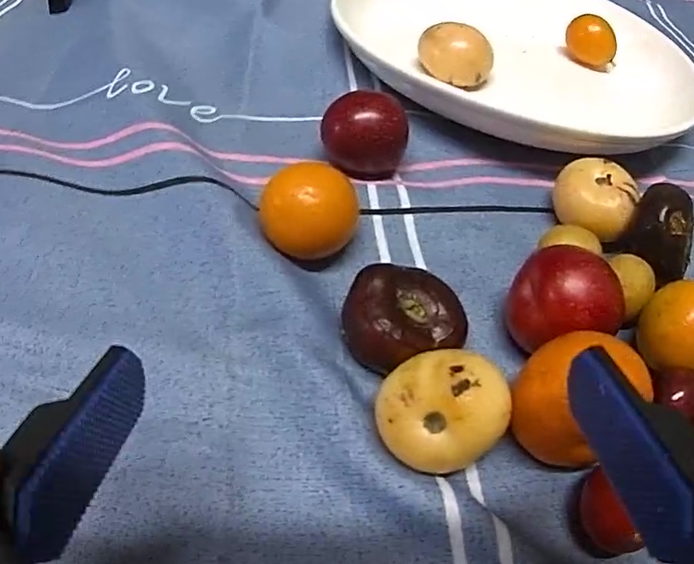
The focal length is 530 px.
Okay, point [565, 112] versus point [433, 237]: which one's closer to the camera?
=> Point [433, 237]
What's the range from the camera to point [345, 132], in inches?
=> Roughly 8.7 inches
Point [264, 481] nearer to the lens than point [609, 178]? Return a boolean.
=> True
what is distance of point [379, 296] to the camera
Use inches.
=> Roughly 6.8 inches
Quick check: how far is point [433, 237] from point [609, 178], in inches?
=> Roughly 3.3 inches
How far is point [345, 132] located from point [379, 296], in inches?
=> Roughly 3.3 inches
